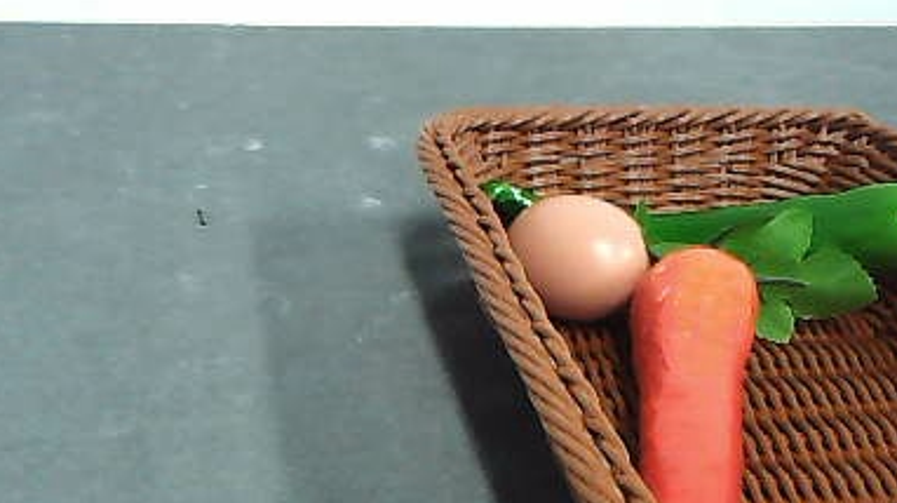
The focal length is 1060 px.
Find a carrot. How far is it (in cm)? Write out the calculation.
Pixel: (698, 297)
Edge pixels: (639, 419), (740, 419)
Span in the image = 740 - 639 = 101 px
Actual span ≈ 2.9 cm
Depth = focal length · actual span / span in the image = 1060 · 2.9 / 101 = 30.4 cm
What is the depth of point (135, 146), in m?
0.524
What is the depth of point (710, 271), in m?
0.334
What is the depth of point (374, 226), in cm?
46.6
